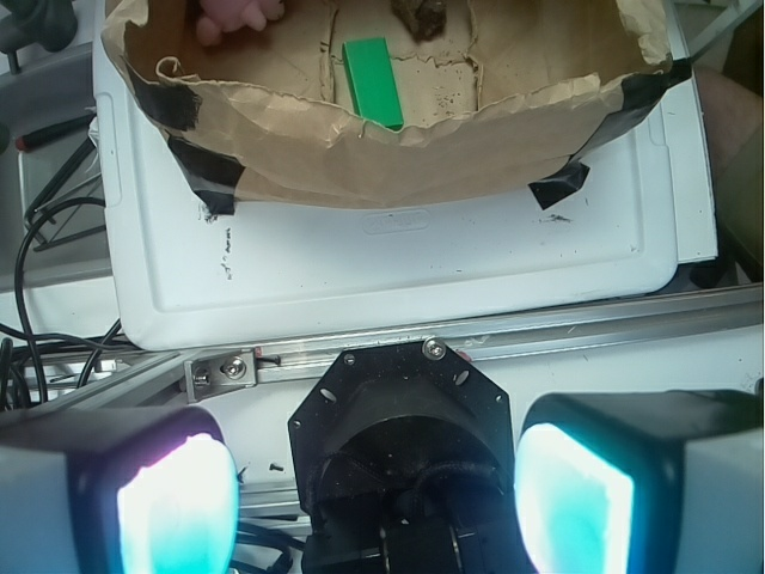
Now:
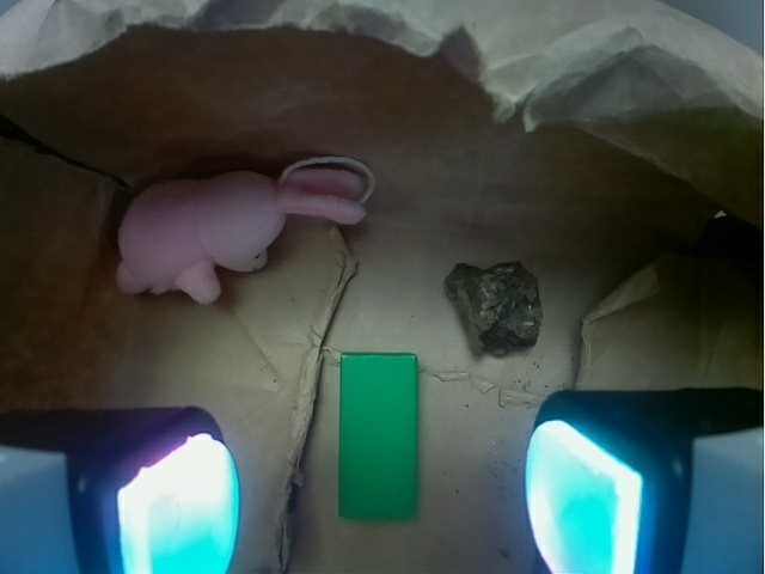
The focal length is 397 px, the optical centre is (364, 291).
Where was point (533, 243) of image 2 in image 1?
out of view
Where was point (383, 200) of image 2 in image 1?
out of view
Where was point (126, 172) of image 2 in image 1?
out of view
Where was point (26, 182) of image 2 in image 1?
out of view
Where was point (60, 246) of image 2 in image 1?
[169, 6]
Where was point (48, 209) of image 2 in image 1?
out of view
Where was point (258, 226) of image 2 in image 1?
out of view
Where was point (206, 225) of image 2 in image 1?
out of view
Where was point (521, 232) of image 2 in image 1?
out of view
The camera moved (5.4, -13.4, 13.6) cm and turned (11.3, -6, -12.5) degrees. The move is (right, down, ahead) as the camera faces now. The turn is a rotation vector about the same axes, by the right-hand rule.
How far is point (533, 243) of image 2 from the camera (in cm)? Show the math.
Match in image 1: out of view, so can't triangulate
Depth by eye: about 17.0 cm
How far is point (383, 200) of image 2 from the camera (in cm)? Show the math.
Match in image 1: out of view, so can't triangulate
Depth by eye: about 16.9 cm
